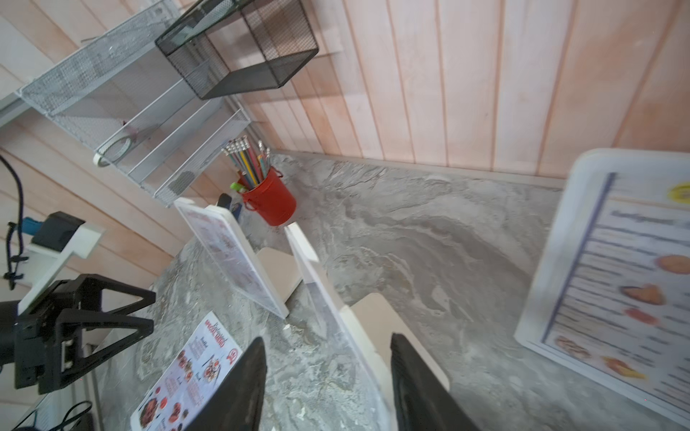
What lateral offset do the fingertips have to make up to be aligned with the Dim Sum menu?
1) right 22.1 centimetres
2) left 22.1 centimetres
1)
How far forward of the tool tip is the Dim Sum menu, along the tool axis?
1) 8.5 centimetres
2) 2.6 centimetres
3) 15.5 centimetres
4) 4.7 centimetres
1)
